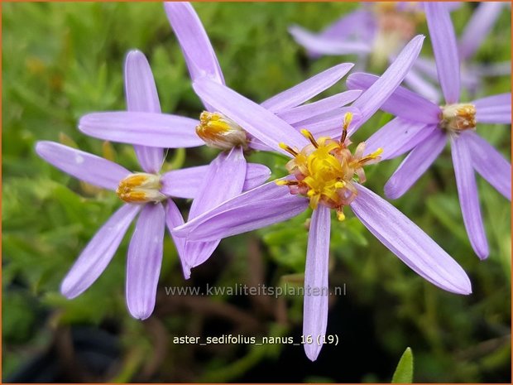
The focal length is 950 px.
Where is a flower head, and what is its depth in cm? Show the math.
Pixel: (323, 193)
Endpoints: (194, 86), (467, 292)
Apparent size = √((467 - 194)² + (292 - 86)²) = 342 px
Physical size ≈ 3.0 cm
Depth = focal length · physical size / apparent size = 950 · 3.0 / 342 = 8.3 cm
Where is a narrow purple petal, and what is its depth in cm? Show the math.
Pixel: (316, 282)
Endpoints: (311, 360), (319, 204)
Apparent size = √((319 - 311)² + (360 - 204)²) = 156 px
Physical size ≈ 1.4 cm
Depth = focal length · physical size / apparent size = 950 · 1.4 / 156 = 8.5 cm
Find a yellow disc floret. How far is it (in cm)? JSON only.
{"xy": [328, 170], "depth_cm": 8.5}
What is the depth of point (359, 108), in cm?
8.4
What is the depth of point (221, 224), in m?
0.081
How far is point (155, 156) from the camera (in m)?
0.096
